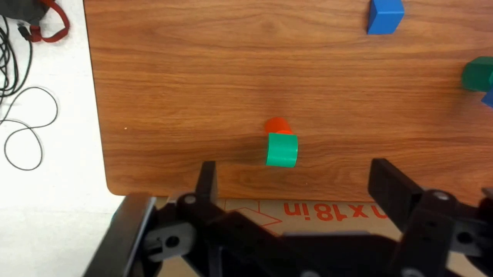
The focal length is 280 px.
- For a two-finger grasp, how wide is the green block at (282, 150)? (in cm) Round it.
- roughly 3 cm
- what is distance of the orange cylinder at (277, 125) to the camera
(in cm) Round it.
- roughly 32 cm
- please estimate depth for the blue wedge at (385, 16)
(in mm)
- roughly 300 mm
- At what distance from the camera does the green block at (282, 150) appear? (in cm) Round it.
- roughly 28 cm
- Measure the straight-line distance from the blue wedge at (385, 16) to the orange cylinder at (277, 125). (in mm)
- roughly 162 mm
